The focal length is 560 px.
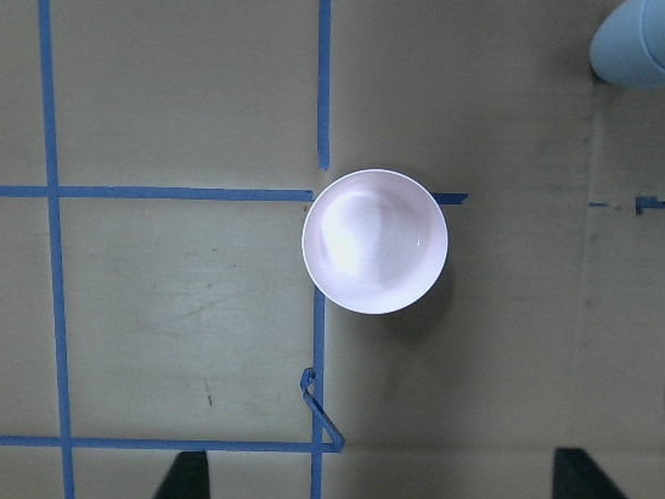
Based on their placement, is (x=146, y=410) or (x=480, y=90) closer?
(x=480, y=90)

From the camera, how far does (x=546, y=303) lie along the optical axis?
51.0 centimetres

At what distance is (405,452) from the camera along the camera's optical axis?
1.758 feet

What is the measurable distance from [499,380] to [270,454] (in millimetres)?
228

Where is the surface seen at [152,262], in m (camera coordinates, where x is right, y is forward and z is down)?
(-0.163, 0.513, 0.012)

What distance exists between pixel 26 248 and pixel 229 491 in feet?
0.971

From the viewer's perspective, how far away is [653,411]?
1.720ft

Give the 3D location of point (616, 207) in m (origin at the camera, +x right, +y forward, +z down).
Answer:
(0.253, 0.496, -0.037)

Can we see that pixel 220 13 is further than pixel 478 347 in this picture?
No

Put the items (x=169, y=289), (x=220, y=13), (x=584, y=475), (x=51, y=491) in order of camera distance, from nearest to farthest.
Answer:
(x=584, y=475)
(x=220, y=13)
(x=169, y=289)
(x=51, y=491)

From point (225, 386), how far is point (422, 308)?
0.649ft

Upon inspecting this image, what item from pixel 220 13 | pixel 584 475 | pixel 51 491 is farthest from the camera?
pixel 51 491

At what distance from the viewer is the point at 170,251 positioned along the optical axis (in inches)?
20.11

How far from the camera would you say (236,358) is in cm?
52.5

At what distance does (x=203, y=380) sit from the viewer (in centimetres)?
52.9

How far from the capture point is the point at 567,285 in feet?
1.665

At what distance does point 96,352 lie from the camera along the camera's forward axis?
527 millimetres

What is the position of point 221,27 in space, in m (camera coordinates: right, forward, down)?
(-0.094, 0.480, -0.189)

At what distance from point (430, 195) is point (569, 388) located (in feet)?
0.774

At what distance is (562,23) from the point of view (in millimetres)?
473

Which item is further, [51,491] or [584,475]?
[51,491]

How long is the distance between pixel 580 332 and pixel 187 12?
0.449 m

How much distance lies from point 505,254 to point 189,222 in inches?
11.24
